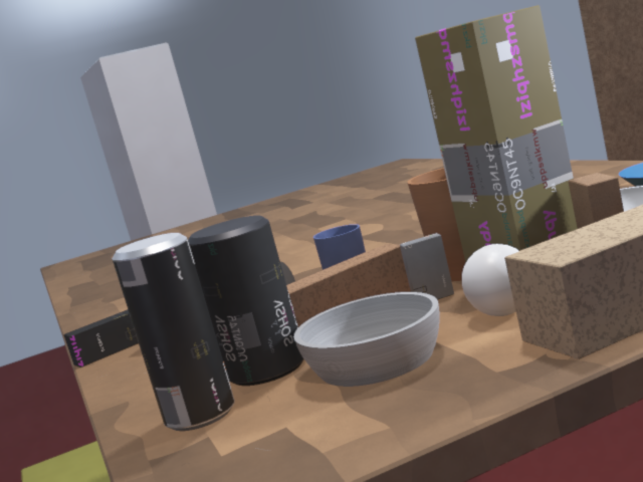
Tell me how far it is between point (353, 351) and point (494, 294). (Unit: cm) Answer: 12.8
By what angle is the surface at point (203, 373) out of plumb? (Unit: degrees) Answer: 0
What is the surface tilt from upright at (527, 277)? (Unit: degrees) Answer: 0
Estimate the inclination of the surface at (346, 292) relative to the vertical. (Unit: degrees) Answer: 0
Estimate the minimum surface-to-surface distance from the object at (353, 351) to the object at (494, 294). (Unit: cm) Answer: 3.0
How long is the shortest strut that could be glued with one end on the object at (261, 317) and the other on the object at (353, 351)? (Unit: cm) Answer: 0.9
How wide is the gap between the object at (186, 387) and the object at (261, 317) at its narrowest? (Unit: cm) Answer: 2.0
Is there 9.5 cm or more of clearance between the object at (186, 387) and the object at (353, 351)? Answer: no
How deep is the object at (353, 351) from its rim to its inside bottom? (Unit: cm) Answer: 3.0
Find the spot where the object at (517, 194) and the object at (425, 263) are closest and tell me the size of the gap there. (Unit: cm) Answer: 1.9
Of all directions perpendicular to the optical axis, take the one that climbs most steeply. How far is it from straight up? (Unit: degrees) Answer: 11
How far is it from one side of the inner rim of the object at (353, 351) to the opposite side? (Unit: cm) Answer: 10.2
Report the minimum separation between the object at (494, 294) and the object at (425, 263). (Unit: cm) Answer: 6.1
